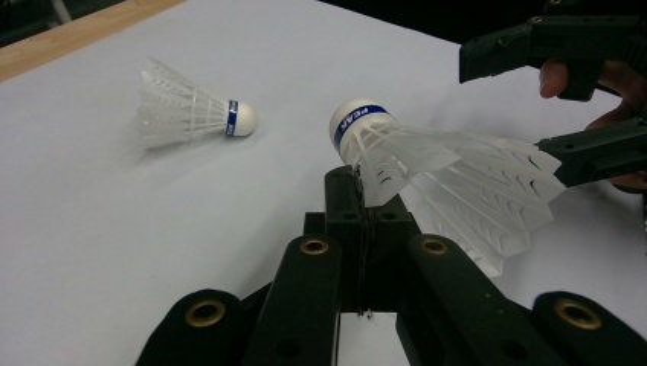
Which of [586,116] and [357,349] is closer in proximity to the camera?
[357,349]

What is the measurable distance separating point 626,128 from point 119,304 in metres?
0.244

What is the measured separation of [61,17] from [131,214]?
5.439 feet

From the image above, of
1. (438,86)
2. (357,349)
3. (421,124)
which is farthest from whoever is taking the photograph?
(438,86)

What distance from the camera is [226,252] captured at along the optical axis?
0.196 meters

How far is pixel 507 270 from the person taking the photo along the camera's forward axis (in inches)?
8.04

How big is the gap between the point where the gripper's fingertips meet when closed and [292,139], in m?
0.160

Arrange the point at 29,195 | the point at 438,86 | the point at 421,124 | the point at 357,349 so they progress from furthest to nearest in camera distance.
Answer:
the point at 438,86, the point at 421,124, the point at 29,195, the point at 357,349

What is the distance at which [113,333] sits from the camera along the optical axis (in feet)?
0.535

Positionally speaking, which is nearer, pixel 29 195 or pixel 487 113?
pixel 29 195

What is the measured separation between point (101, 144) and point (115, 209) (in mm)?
66

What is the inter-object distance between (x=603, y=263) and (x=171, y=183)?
0.290 m

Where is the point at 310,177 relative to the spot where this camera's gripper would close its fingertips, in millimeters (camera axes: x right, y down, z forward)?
(-19, -11, 127)

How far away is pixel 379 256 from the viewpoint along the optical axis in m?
0.080

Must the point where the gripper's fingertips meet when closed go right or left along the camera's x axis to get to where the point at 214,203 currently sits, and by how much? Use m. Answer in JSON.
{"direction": "left", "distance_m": 0.082}

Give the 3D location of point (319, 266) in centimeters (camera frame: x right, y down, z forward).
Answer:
(-0.1, 1.7, 6.7)

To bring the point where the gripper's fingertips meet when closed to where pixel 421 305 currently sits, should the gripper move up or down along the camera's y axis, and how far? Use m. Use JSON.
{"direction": "down", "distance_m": 0.018}

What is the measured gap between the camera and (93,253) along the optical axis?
0.617 feet

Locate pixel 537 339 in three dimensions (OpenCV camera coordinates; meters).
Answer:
(0.032, 0.023, 0.049)

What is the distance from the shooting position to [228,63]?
32.7 centimetres

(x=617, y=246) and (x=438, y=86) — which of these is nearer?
(x=617, y=246)

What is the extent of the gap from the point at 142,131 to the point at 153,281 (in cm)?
9.5

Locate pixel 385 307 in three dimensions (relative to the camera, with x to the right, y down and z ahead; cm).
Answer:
(1.6, 3.1, 8.3)

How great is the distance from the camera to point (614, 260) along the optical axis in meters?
0.215

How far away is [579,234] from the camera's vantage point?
0.227 m

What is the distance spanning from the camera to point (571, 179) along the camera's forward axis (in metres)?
0.130

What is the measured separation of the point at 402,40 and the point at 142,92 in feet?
0.968
